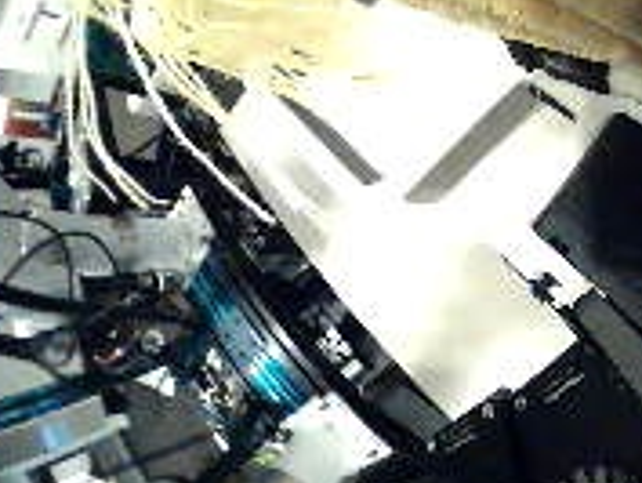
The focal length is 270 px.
> I want to know how far the spot at column 502, row 147 is from the camera. Answer in mm.
305
> I want to know how far the spot at column 233, row 274 is from the camera. Answer in mm.
513
> I want to know how far the spot at column 339, row 383 is from the camera. Answer in mm.
432
> I want to know how far the spot at column 505, row 187 is from the camera. Answer in mm.
306
> I want to know how far the spot at column 578, row 125 is from the camera. Answer in mm.
239
> I want to know how far the spot at column 397, row 92 is from the camera. Answer in mm.
356
> The spot at column 233, row 274 and the spot at column 397, row 92: distance? Answer in mm.
414
